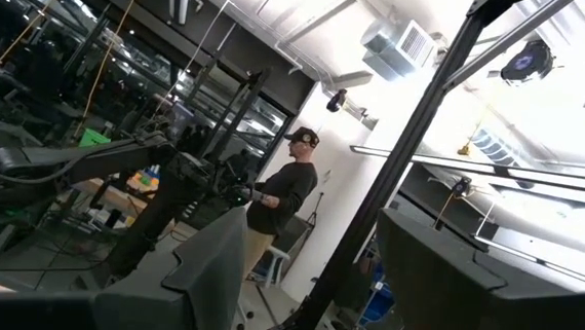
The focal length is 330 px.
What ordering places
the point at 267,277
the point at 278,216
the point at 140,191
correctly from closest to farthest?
1. the point at 140,191
2. the point at 278,216
3. the point at 267,277

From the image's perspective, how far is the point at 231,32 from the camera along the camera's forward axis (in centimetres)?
472.4

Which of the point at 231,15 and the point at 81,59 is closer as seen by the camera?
the point at 81,59

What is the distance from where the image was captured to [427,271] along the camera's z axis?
0.076 metres

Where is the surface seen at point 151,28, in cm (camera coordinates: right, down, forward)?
(-188.3, -181.9, 437.1)

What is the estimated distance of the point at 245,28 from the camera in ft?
15.380

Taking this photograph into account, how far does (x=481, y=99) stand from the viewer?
3.227 meters

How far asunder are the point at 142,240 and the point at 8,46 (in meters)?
4.703

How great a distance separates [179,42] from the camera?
448.0 centimetres

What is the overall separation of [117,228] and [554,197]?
439.1cm

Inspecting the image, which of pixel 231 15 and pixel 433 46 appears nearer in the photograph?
pixel 433 46

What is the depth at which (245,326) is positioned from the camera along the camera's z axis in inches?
118.20

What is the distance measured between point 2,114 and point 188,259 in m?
5.197

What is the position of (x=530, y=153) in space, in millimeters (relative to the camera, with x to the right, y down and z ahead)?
(2419, -115, 3411)

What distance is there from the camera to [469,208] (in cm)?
556.9

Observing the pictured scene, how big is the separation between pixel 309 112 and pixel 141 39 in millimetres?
2487

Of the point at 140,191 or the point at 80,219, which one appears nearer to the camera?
the point at 140,191

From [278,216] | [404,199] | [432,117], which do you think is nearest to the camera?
[432,117]

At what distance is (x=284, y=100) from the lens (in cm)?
497.9

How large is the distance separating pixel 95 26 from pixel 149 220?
181.36 inches

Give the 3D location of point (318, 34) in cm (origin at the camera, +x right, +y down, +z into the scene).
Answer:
(30.6, -154.0, 393.7)

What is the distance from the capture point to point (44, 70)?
3.961m

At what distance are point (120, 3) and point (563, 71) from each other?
473.5cm
